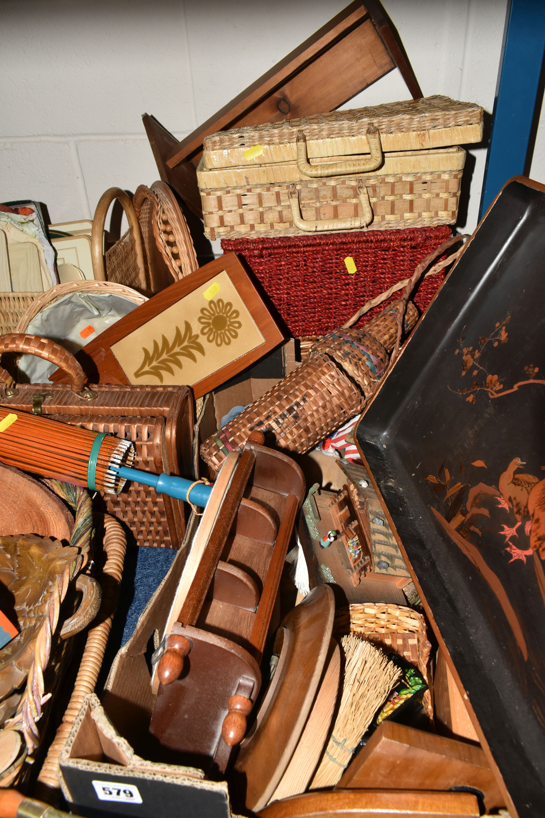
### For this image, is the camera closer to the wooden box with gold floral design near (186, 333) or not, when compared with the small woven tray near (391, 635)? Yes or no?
No.

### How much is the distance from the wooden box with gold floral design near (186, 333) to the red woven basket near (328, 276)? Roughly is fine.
Approximately 245 millimetres.

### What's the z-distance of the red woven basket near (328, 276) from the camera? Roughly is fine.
Approximately 914 millimetres.

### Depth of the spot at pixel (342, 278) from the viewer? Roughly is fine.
Approximately 918 millimetres.

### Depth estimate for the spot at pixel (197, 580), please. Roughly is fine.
Approximately 515 millimetres.

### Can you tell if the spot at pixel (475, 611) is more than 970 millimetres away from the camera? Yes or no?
No.

